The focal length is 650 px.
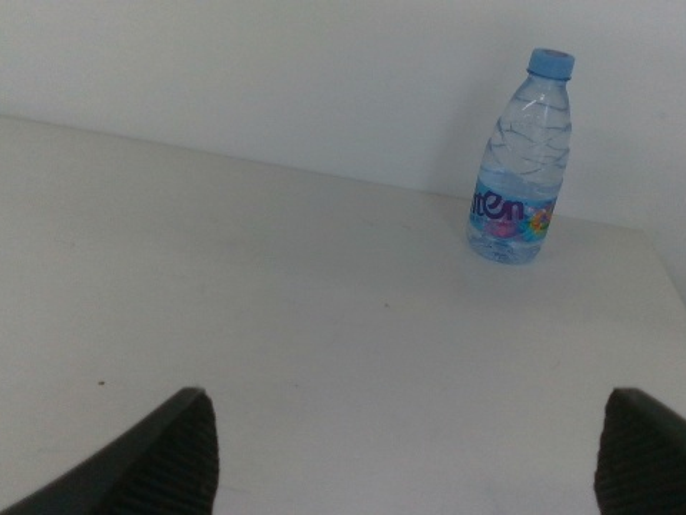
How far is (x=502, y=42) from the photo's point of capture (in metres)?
0.570

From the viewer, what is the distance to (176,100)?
650mm

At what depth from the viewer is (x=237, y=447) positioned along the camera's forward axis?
1.083ft

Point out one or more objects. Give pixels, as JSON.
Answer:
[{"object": "water bottle", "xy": [515, 158]}]

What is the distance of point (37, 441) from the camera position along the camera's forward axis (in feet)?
1.055

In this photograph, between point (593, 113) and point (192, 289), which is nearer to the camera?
point (192, 289)

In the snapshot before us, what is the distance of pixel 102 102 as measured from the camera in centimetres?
66.6

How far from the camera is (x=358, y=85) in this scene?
2.003 feet

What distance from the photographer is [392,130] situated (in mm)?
627

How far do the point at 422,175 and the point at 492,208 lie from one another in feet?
0.467

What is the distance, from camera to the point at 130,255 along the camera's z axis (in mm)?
480

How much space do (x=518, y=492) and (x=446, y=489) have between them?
1.45 inches

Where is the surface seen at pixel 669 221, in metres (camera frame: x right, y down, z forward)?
(0.318, -0.036, 0.617)

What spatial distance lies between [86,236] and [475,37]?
36.5cm

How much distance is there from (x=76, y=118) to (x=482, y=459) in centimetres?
54.5

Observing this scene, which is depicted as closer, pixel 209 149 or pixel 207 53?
pixel 207 53

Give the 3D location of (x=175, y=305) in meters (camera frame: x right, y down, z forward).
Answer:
(-0.110, 0.031, 0.431)

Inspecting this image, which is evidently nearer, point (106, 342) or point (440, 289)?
point (106, 342)
